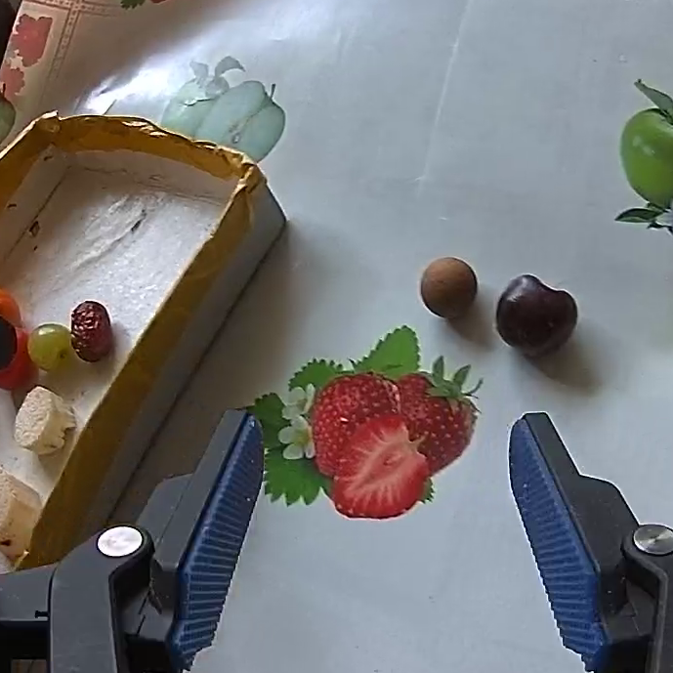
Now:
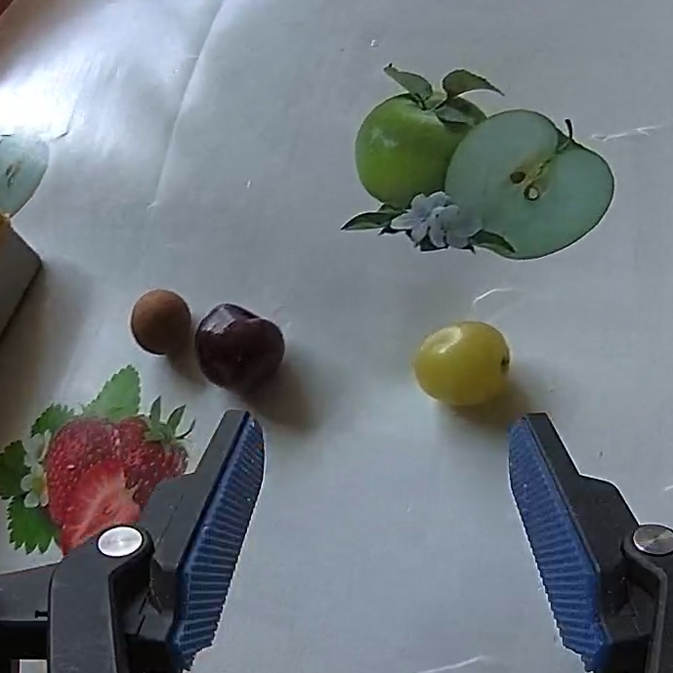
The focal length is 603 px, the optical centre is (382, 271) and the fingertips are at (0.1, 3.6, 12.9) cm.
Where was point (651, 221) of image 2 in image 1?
out of view
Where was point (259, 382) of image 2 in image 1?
[556, 345]
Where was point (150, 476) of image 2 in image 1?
[437, 429]
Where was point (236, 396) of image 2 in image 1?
[526, 358]
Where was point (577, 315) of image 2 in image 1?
out of view
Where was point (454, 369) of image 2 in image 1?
out of view
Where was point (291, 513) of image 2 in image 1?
[581, 461]
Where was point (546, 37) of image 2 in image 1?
out of view
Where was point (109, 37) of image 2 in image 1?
[339, 13]
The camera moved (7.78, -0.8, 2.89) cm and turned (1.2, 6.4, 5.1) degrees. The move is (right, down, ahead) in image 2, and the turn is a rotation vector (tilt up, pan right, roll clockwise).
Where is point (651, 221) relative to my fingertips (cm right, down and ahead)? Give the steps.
In image 1: out of view, so can't triangulate
Depth by eye ≈ 18.4 cm
Right of the camera ≈ 8.8 cm
Down from the camera ≈ -1.7 cm
Offset = (right, down, depth) − fingertips = (8.8, -1.7, 18.4) − (0.1, 3.6, 12.9) = (8.7, -5.3, 5.5) cm
Between the fingers? no
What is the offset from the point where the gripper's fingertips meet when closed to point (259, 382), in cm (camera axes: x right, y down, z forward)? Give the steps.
In image 1: (556, 345)
Lens distortion: small
With the camera's turn undone = (556, 345) rotated by (-1.2, -6.4, -5.1) degrees = (492, 343)
Shift in x = 492 − 259 = 233 px
Pixels from centre = 492 − 382 = 110 px
Depth = (focal length × move right − pixels from centre × move ahead) ÷ shift = (603 × 7.78 − 110 × 2.89) ÷ 233 = (4691.34 − 317.9) ÷ 233 = 4373.44 ÷ 233 = 18.8 cm
Right of the camera ≈ -3.9 cm
Down from the camera ≈ 3.6 cm
Offset = (right, down, depth) − fingertips = (-3.9, 3.6, 18.8) − (0.1, 3.6, 12.9) = (-4.0, 0.0, 5.9) cm
Between the fingers? no
